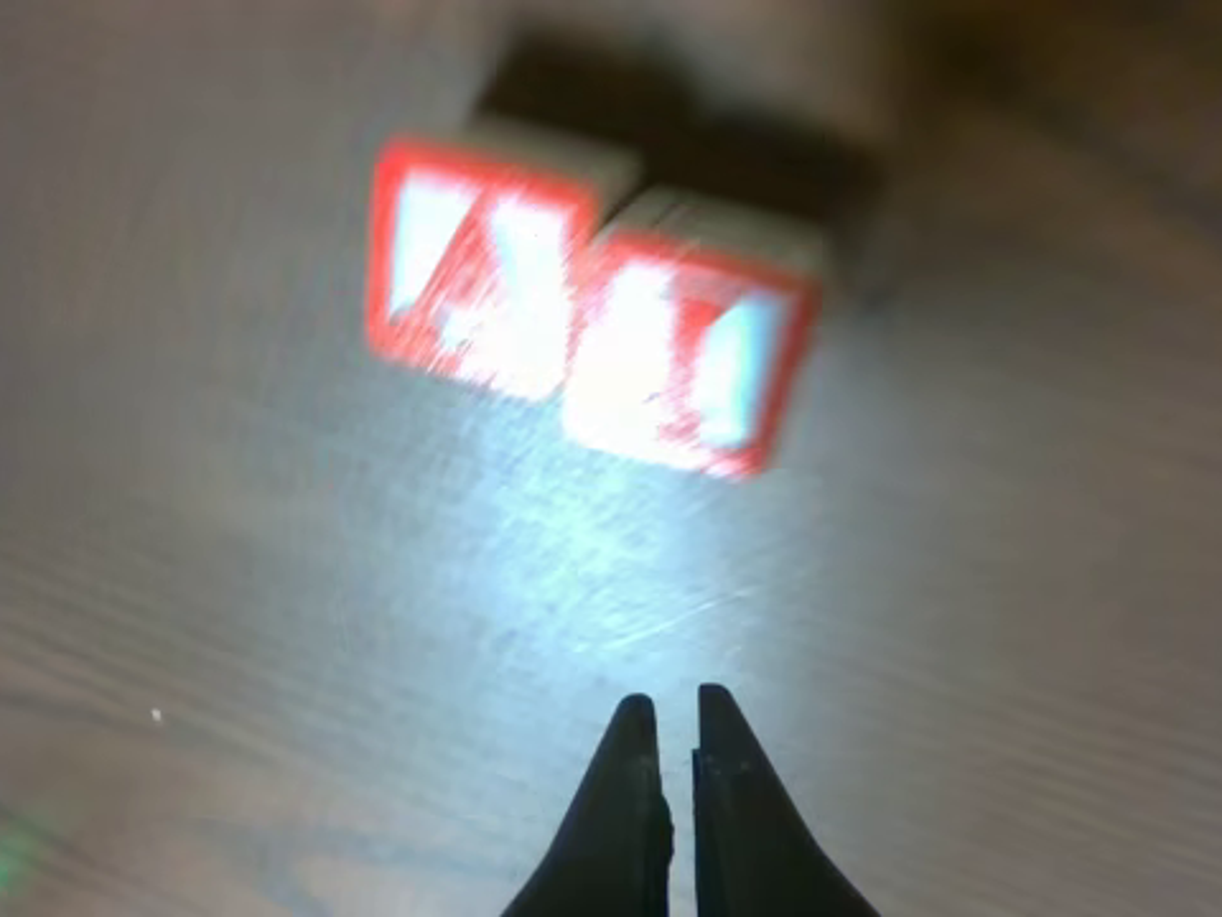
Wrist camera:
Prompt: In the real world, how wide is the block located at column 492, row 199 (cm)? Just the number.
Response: 2.9

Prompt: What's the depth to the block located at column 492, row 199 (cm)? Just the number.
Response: 10.5

